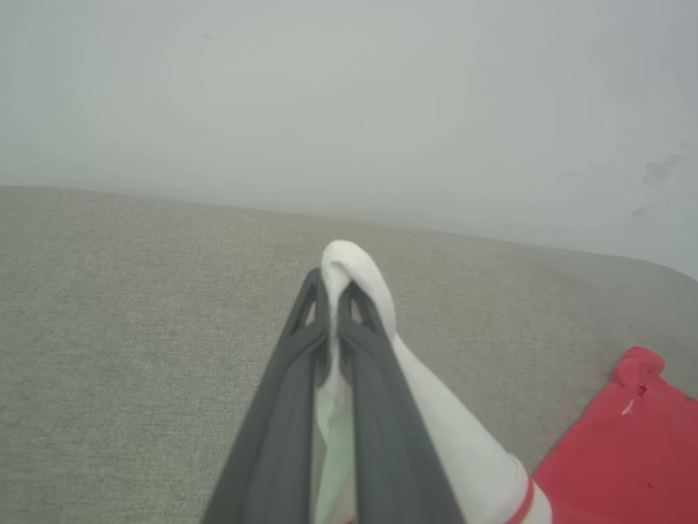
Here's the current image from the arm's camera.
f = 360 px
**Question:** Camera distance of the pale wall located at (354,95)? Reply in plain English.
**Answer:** The camera is 539 mm from the pale wall located at (354,95).

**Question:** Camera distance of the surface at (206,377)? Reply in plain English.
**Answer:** The camera is 241 mm from the surface at (206,377).

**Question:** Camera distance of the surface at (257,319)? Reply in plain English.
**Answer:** The camera is 289 mm from the surface at (257,319).

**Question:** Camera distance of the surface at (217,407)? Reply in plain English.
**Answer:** The camera is 226 mm from the surface at (217,407).

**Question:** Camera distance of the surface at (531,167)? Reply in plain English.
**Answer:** The camera is 646 mm from the surface at (531,167).

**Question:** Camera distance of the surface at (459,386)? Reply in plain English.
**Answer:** The camera is 274 mm from the surface at (459,386).

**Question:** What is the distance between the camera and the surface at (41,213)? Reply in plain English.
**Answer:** I'd say 364 mm.

